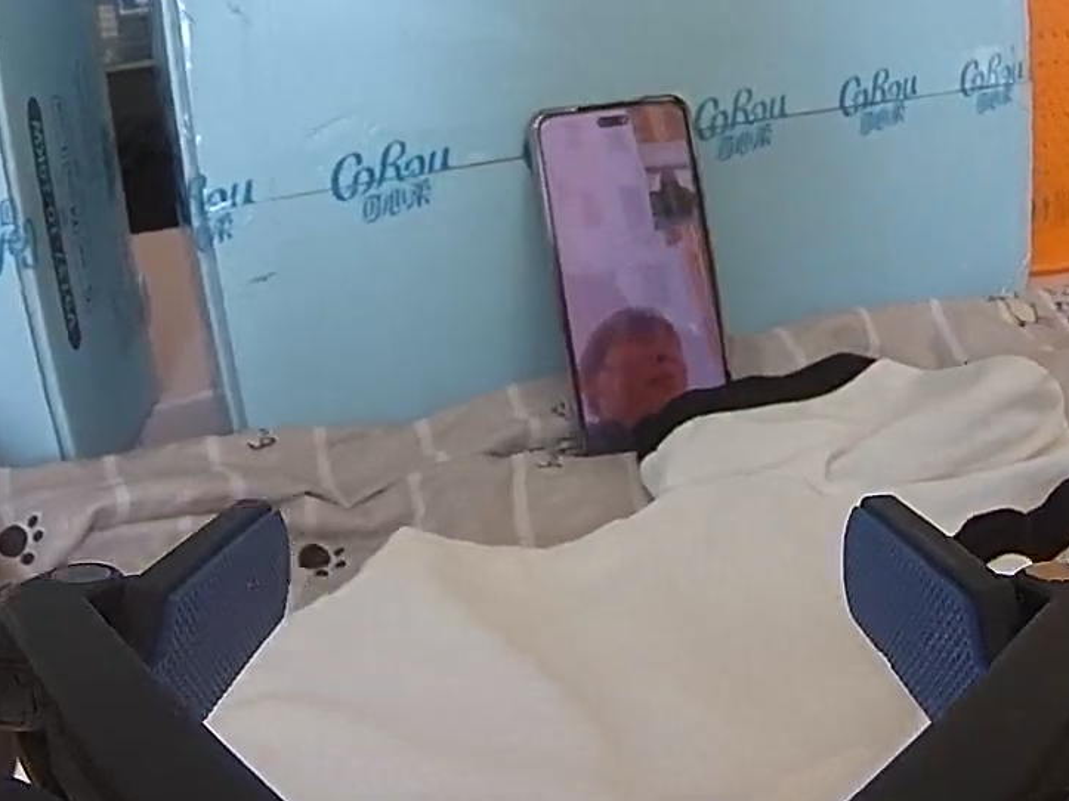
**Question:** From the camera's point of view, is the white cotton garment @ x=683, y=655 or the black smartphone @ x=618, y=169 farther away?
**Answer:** black smartphone

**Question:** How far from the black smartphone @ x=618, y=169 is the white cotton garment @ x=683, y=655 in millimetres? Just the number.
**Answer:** 239

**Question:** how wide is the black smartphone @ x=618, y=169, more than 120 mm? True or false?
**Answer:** False.

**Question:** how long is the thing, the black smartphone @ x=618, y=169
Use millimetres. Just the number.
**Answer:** 141

